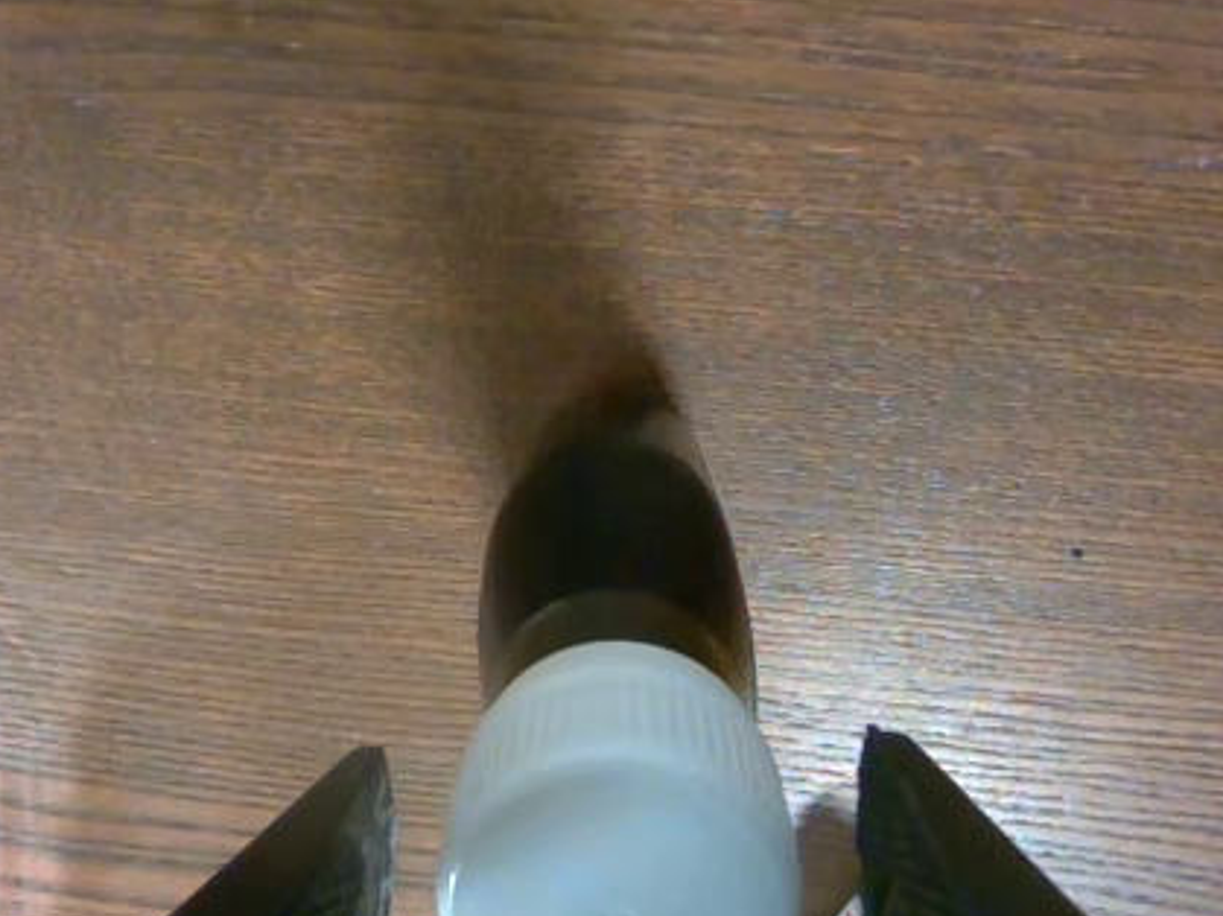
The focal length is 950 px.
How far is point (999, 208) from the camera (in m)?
0.174
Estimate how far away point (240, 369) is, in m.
0.183
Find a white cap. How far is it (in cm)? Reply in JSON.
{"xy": [617, 862], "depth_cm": 7.4}
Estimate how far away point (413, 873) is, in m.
0.204
